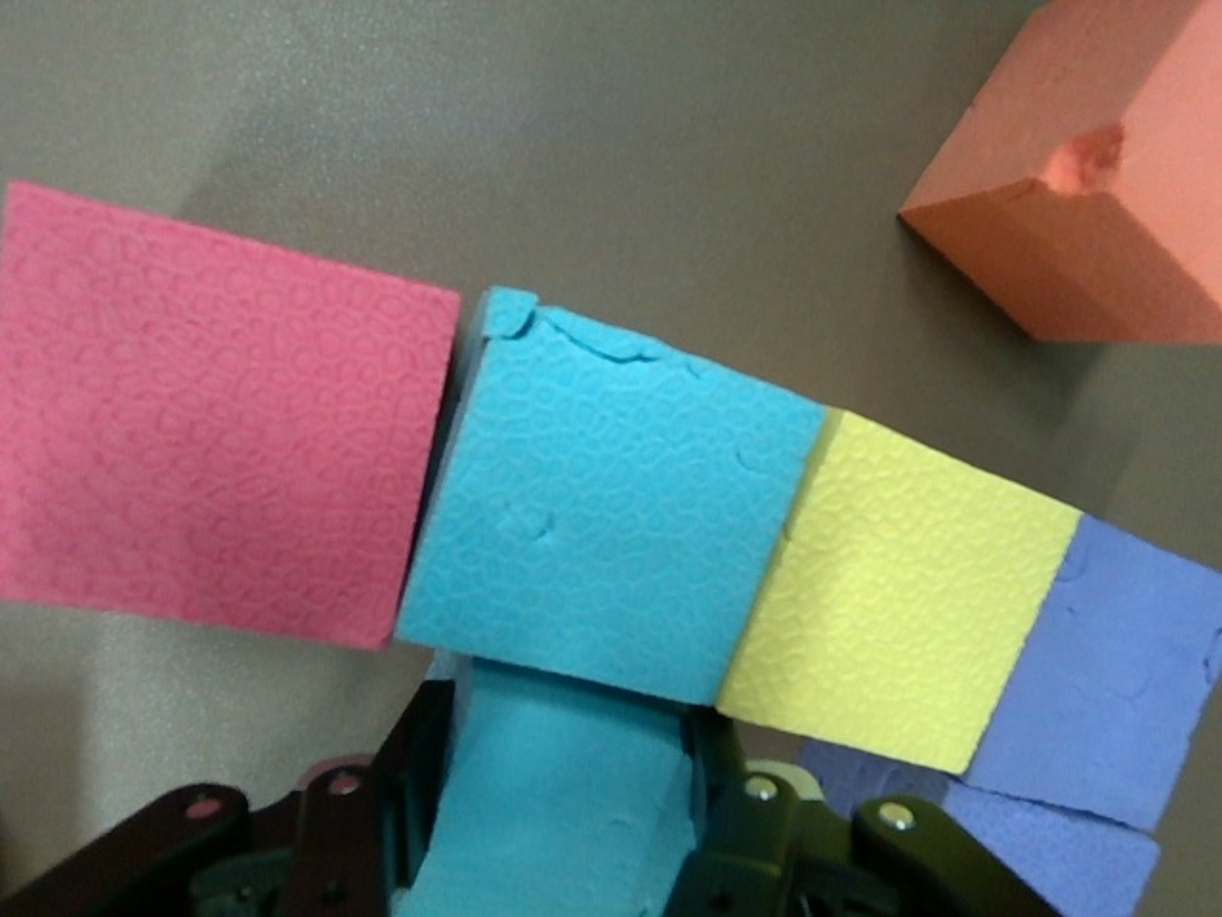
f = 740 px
At a 0.09 m opening, is the blue block near (621, 472) too wide for the gripper fingers? Answer: No.
Relative to the orange block near (1072, 191), is the blue block near (621, 472) on the left or the right in the image? Answer: Left.
With respect to the picture, does the cyan block near (566, 797) head down or up to reach the yellow block near (913, 562)? Answer: Up.
To put the yellow block near (913, 562) at the orange block near (1072, 191), which way in the frame must it move? Answer with up or down. Answer: Up.
